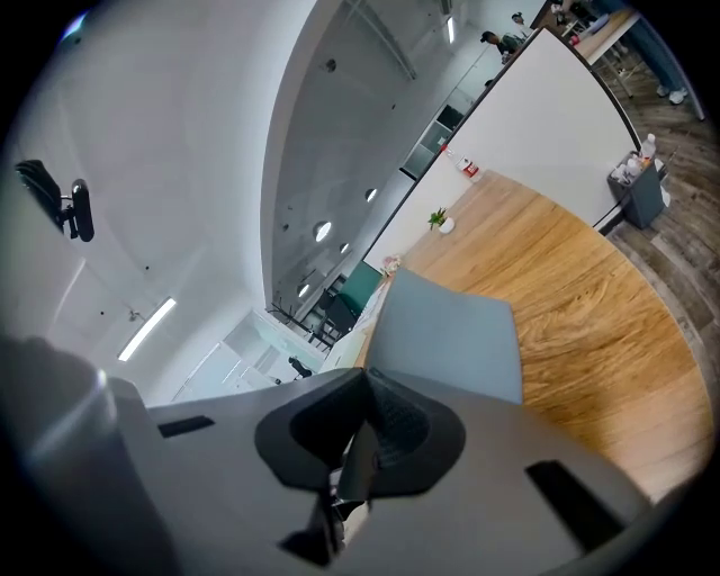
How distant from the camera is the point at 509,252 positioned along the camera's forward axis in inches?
9.39

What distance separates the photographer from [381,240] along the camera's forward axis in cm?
108.7

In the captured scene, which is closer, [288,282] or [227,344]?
[227,344]

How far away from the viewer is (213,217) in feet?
5.757

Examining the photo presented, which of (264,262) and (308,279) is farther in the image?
(308,279)

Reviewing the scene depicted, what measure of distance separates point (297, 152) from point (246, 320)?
3.483 m

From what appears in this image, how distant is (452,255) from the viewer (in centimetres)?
43.7

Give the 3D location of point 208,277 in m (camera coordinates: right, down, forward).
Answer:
(-2.490, -0.129, 2.152)

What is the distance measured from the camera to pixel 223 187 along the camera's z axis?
140.0 centimetres

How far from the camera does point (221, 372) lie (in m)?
2.349

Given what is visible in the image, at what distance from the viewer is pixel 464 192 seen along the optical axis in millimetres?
700

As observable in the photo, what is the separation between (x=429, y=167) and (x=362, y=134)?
447.1 centimetres

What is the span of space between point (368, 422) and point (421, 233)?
98.5 cm

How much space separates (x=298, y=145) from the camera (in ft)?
8.487

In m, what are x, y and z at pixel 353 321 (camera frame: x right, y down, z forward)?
(-0.118, 0.367, 1.723)

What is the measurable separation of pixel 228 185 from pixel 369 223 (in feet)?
18.937

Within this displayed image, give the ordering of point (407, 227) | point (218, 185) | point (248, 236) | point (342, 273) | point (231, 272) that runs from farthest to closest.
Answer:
1. point (342, 273)
2. point (231, 272)
3. point (248, 236)
4. point (218, 185)
5. point (407, 227)

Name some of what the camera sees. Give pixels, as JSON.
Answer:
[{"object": "cover", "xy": [449, 333]}]
